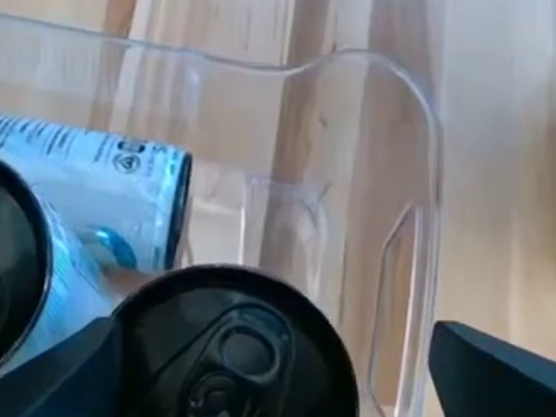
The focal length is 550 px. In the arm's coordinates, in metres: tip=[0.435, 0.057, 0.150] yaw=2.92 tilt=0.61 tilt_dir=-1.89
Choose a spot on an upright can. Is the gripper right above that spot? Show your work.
Upright can: pixel (224, 380)
Where the gripper would land: (284, 343)
Gap right in the image: about -0.013 m
Gap up in the image: about -0.007 m
Image right, in the arm's axes = (cos(yaw), sin(yaw)) = (cos(2.92), sin(2.92)) = (-0.976, 0.220)
Image up, in the arm's axes = (-sin(yaw), cos(yaw)) = (-0.220, -0.976)
Move = gap right * image right + gap up * image up = -0.013 * (-0.976, 0.220) + (-0.007) * (-0.220, -0.976) = (0.014, 0.004) m
New position = tip + move = (0.435, 0.057) + (0.014, 0.004) = (0.449, 0.061) m
Length of the move = sqrt(0.014^2 + 0.004^2) = 0.015 m
Lined up (within 0.02 m)? 0.015 < 0.02, so yes
